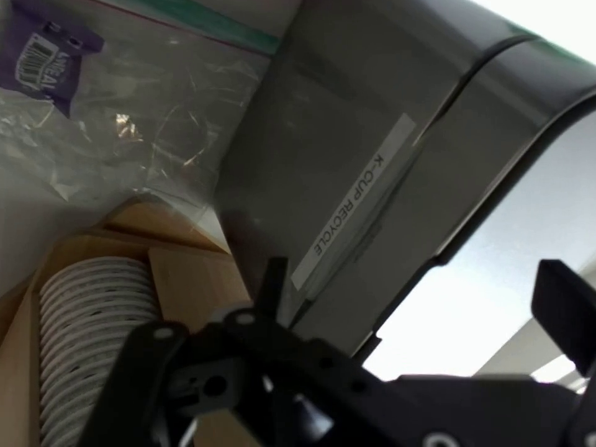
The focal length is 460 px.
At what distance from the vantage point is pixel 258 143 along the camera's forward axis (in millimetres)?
334

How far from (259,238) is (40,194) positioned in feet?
0.546

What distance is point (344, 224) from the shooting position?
0.252m

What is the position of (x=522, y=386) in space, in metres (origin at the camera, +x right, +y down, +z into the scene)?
(0.046, 0.033, 0.091)

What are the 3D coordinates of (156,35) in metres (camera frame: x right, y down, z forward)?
(-0.088, -0.118, 0.292)

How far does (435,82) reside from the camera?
8.42 inches

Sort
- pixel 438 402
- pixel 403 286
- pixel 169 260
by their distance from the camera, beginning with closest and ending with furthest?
pixel 438 402 → pixel 403 286 → pixel 169 260

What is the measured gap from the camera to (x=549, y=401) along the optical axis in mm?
86

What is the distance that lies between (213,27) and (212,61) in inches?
0.88

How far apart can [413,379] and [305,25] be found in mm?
279

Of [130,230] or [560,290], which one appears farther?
[130,230]

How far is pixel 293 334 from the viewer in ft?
0.346

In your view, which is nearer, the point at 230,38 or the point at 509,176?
the point at 509,176

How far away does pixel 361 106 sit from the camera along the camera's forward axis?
0.253 m

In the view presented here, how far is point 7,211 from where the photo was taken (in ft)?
1.139

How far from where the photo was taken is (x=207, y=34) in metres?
0.300

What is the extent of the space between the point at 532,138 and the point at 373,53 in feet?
0.369

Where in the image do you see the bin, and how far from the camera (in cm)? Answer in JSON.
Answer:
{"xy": [322, 143], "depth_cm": 27.6}
